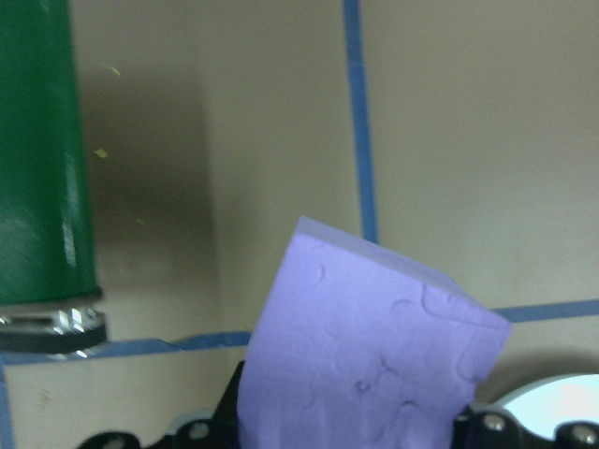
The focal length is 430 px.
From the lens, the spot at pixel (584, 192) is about 28 cm away.
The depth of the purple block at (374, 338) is 12 cm.
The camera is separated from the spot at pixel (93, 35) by 26 cm.
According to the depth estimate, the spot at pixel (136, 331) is 27 cm from the camera.
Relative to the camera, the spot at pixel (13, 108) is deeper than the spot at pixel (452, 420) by 6 cm.
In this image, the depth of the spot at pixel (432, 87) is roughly 27 cm.
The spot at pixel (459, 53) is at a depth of 27 cm.
